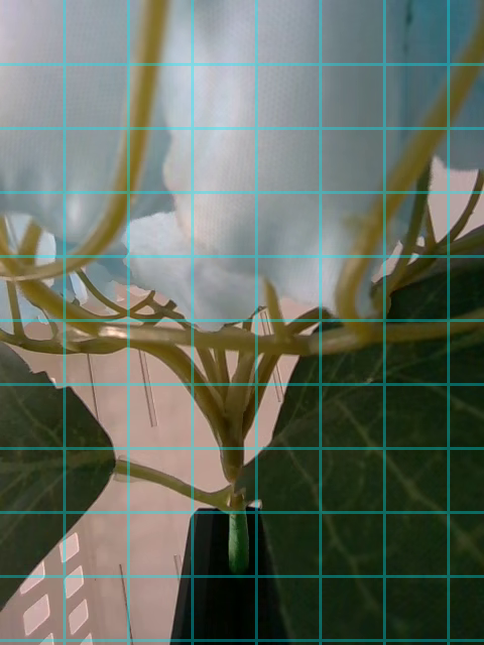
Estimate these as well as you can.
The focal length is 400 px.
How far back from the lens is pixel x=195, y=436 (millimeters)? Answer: 326
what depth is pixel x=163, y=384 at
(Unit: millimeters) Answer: 335
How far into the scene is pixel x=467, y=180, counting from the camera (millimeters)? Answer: 324
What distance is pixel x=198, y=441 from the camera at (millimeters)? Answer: 325
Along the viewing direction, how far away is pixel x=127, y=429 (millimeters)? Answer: 337
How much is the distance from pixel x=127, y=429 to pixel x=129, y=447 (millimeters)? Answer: 15
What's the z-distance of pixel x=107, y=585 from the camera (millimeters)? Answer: 325
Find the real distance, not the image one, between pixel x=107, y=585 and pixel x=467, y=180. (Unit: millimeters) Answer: 449
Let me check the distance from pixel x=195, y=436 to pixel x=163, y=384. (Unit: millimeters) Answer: 51
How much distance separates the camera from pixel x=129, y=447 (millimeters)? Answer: 335
